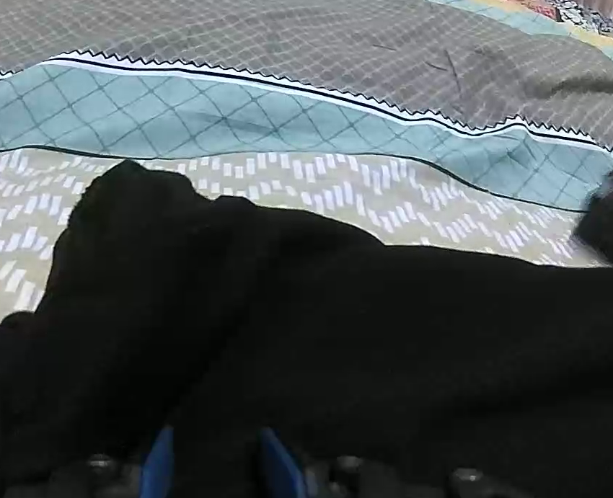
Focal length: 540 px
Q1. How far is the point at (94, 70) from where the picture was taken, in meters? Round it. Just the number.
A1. 0.34

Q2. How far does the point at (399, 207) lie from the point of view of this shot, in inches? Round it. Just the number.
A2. 12

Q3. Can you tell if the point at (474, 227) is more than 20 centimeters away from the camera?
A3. Yes

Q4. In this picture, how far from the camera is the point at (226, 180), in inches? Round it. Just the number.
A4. 11

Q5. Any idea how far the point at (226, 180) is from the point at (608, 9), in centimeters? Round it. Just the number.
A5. 129

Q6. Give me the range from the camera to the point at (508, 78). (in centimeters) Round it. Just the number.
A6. 45

